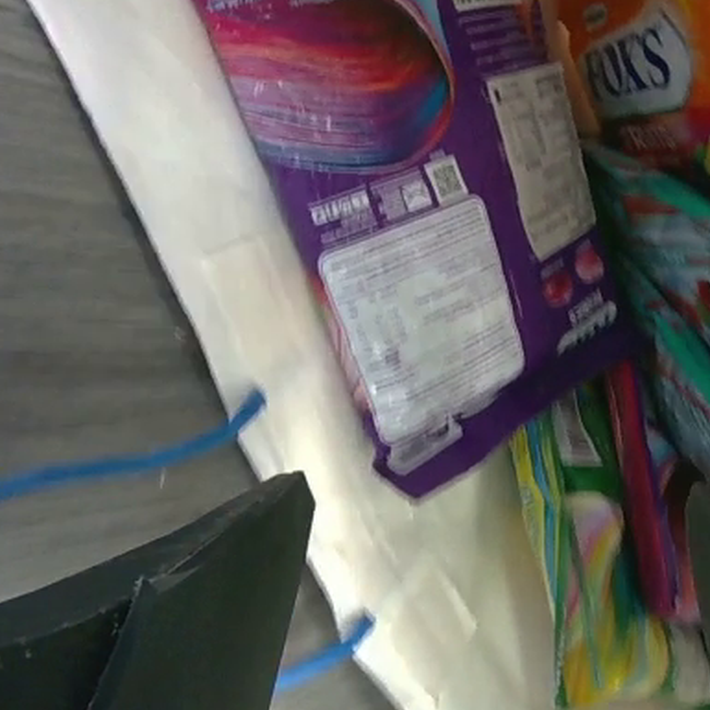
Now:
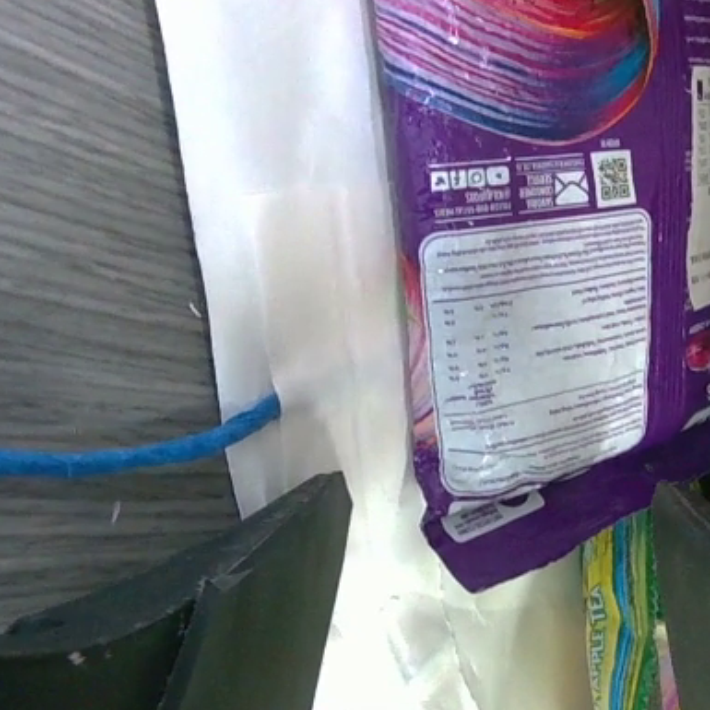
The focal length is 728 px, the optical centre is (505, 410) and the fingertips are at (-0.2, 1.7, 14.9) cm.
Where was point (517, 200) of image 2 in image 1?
[378, 214]
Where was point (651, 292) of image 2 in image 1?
[500, 256]
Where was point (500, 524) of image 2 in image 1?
[433, 454]
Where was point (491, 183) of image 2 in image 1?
[356, 207]
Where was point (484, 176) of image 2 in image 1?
[349, 203]
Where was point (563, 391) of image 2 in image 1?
[452, 346]
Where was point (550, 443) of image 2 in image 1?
[453, 385]
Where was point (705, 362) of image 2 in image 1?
[562, 296]
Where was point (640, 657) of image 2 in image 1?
[558, 521]
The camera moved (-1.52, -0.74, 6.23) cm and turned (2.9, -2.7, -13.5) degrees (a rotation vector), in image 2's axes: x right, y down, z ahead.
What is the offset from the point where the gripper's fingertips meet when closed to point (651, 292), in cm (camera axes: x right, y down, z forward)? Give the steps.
Same point in image 1: (500, 256)
Lens distortion: small
Corrected for the turn = (500, 256) rotated by (-2.9, 2.7, 13.5) degrees = (565, 301)
Shift in x = 565 - 651 = -86 px
Pixels from centre = 565 - 505 = 60 px
Depth = (focal length * move right - pixels from centre * move ahead) / shift = (728 * (-1.52) - 60 * 6.23) / (-86) = (-1106.56 - 373.8) / (-86) = -1480.36 / (-86) = 17.2 cm
Right of the camera = (x - centre x) * depth / focal length = (651 - 505) * 17.2 / 728 = 3.4 cm
Down from the camera = (y - centre y) * depth / focal length = (292 - 410) * 17.2 / 728 = -2.8 cm
Offset = (right, down, depth) - fingertips = (3.4, -2.8, 17.2) - (-0.2, 1.7, 14.9) = (3.6, -4.5, 2.3) cm
Would the fingertips close on that exact spot? no
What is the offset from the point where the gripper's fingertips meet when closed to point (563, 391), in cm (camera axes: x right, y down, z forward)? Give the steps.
Same point in image 1: (452, 346)
Lens distortion: small
Corrected for the turn = (452, 346) rotated by (-2.9, 2.7, 13.5) degrees = (498, 376)
Shift in x = 498 - 563 = -65 px
Pixels from centre = 498 - 505 = -7 px
Depth = (focal length * move right - pixels from centre * move ahead) / shift = (728 * (-1.52) - (-7) * 6.23) / (-65) = (-1106.56 - (-43.61)) / (-65) = -1062.95 / (-65) = 16.4 cm
Right of the camera = (x - centre x) * depth / focal length = (563 - 505) * 16.4 / 728 = 1.3 cm
Down from the camera = (y - centre y) * depth / focal length = (391 - 410) * 16.4 / 728 = -0.4 cm
Offset = (right, down, depth) - fingertips = (1.3, -0.4, 16.4) - (-0.2, 1.7, 14.9) = (1.5, -2.1, 1.5) cm
Would the fingertips close on that exact spot? no
